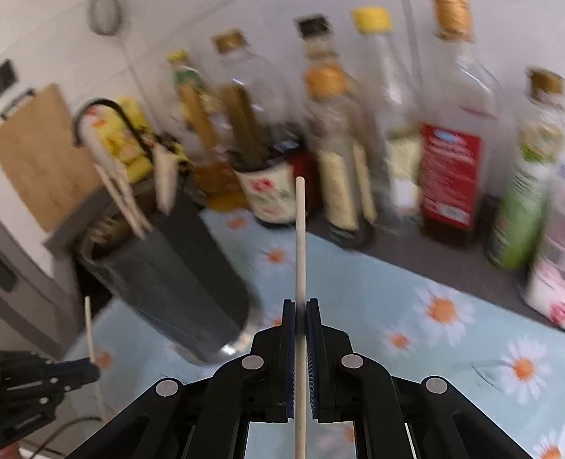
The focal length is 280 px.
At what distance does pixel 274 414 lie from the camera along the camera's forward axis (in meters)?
0.06

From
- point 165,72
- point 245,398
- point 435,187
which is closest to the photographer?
point 245,398

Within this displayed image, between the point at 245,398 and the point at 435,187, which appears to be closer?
the point at 245,398

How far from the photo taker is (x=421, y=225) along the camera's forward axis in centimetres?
29.5

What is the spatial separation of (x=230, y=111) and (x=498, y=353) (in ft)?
1.16

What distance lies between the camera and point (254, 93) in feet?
0.88

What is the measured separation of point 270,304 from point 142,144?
59.2cm

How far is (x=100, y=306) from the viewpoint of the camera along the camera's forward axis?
0.41m

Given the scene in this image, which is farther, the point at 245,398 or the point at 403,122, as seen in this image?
the point at 403,122

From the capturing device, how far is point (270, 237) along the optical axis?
0.38 meters

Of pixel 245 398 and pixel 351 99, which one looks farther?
pixel 351 99

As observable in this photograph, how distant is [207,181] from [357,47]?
288 mm

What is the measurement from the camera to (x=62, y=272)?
0.52 metres

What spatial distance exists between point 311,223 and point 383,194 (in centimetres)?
11.8

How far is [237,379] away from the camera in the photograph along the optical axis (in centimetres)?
7.0

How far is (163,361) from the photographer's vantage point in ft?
0.91

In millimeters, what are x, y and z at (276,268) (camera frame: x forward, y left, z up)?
(334, 7, -47)

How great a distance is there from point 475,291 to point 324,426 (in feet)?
0.64

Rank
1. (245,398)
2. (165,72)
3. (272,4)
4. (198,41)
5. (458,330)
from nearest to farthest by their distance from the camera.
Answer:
(245,398), (458,330), (272,4), (198,41), (165,72)

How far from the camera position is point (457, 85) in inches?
6.65

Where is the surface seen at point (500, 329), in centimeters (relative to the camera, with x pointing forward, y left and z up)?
(18.7, -20.6, -9.3)

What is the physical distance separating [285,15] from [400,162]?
0.776 feet

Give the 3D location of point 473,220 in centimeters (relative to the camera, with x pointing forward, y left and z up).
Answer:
(23.1, -19.3, 1.1)
